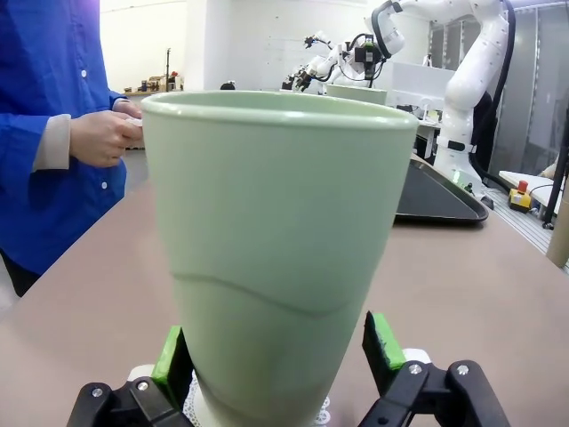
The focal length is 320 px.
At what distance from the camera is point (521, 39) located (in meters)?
2.585

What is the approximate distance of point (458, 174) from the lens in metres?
0.901

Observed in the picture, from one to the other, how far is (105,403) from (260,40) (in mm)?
5678

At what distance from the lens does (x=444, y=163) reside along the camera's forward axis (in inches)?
36.03

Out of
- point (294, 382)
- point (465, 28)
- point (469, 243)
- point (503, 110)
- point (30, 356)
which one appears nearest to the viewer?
point (294, 382)

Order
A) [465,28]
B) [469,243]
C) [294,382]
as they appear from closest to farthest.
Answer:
[294,382], [469,243], [465,28]

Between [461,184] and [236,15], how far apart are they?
17.074 feet

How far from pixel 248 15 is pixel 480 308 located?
568.5 centimetres

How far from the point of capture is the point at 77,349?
17.9cm

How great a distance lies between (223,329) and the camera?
3.46 inches

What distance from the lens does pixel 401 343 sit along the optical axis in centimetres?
21.3

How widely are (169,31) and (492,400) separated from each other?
5.322m

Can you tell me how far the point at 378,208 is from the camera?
0.076 metres

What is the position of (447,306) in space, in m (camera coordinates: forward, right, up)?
(0.251, 0.145, -0.078)

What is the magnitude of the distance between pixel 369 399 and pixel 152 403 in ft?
0.453

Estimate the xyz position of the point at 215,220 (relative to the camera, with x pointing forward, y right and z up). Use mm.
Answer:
(70, -15, -1)

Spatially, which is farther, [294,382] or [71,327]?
[71,327]

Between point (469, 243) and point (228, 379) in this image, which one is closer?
point (228, 379)

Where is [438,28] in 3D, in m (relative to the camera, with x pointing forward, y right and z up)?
(4.619, 2.789, 3.376)

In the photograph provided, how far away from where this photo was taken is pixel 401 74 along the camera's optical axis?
88.97 inches

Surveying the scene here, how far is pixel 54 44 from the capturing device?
1.181ft

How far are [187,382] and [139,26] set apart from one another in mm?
5478

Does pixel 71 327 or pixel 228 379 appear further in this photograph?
pixel 71 327
